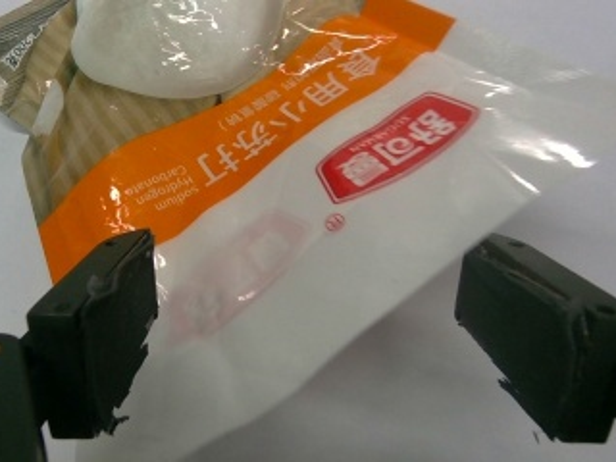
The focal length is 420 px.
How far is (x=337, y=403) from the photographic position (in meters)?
0.13

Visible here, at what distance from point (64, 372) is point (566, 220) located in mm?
163

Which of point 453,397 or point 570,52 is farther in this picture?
point 570,52

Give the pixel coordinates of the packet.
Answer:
(297, 193)

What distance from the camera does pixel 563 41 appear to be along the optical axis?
0.18 meters

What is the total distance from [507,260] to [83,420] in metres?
0.08

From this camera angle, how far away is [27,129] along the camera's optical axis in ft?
0.57

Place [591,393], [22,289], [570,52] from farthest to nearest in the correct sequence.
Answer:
[570,52], [22,289], [591,393]

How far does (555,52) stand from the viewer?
183 mm

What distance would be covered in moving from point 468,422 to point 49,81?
8.02 inches

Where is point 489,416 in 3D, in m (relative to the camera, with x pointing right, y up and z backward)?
(0.054, -0.055, -0.129)

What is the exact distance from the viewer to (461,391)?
0.13m

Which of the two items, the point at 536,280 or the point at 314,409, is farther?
the point at 314,409

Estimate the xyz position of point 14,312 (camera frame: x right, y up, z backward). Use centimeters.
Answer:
(-11.0, -3.1, -14.7)

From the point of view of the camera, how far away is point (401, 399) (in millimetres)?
132

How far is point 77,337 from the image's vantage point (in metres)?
0.06

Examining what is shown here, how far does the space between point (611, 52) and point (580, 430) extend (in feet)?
0.57

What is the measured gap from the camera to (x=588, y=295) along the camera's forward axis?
2.80 inches
